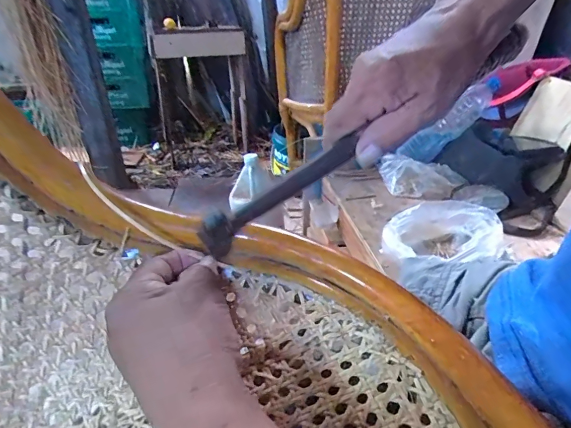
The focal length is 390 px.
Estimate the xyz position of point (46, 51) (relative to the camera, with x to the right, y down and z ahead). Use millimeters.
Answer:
(-765, -521, 1256)

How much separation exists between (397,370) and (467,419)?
0.134 ft

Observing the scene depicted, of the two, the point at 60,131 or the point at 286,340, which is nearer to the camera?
the point at 286,340

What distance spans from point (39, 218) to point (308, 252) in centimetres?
18.0

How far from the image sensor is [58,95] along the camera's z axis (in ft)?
4.421

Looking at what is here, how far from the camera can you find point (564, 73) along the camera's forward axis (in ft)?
2.821

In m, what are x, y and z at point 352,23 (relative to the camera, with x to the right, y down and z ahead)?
(0.165, -0.470, 0.969)

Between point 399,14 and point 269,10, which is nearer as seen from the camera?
point 399,14

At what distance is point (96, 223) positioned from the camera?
26.8 centimetres

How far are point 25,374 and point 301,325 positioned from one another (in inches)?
7.34

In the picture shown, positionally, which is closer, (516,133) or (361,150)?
(361,150)

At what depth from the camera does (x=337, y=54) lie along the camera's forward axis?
1.011m

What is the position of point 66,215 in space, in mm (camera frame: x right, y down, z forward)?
(-145, 1, 260)

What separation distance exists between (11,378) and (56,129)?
140.3 cm

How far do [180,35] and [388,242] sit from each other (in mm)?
1926

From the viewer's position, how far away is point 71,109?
55.78 inches

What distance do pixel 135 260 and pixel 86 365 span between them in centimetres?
7.6

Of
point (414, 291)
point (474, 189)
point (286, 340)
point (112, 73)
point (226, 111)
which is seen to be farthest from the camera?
point (226, 111)

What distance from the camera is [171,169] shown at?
2.390 m

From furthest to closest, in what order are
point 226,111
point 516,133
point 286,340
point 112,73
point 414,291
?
1. point 226,111
2. point 112,73
3. point 516,133
4. point 414,291
5. point 286,340

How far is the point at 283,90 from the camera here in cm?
134.9

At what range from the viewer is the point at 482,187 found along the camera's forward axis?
2.582 feet

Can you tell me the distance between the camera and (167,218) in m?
0.284
